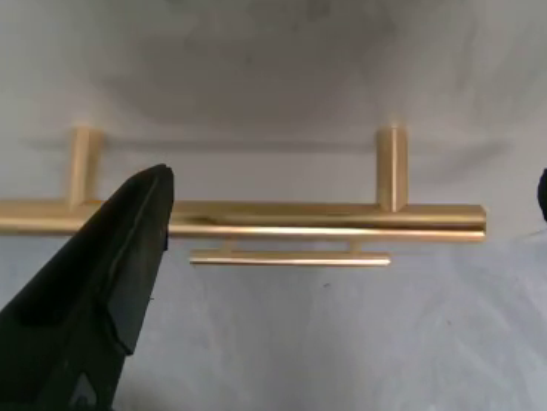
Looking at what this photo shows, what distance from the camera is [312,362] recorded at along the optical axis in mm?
570

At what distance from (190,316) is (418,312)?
0.270 meters

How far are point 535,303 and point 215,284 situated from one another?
1.249 ft

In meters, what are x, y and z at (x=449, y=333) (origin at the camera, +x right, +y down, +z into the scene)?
(0.207, 0.150, 0.555)

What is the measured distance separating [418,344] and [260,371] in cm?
18.7

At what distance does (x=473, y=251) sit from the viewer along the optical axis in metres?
0.561

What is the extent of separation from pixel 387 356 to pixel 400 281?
8.9 cm

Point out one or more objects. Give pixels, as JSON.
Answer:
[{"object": "gold handle", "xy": [229, 217]}]

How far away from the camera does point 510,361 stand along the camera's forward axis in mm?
543

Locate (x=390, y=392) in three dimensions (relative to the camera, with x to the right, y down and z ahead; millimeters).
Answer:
(135, 215, 553)

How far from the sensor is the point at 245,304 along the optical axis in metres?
0.590

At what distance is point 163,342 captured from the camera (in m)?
0.596

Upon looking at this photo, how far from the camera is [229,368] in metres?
0.581

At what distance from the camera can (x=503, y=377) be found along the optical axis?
1.776 feet

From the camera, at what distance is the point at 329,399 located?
560mm
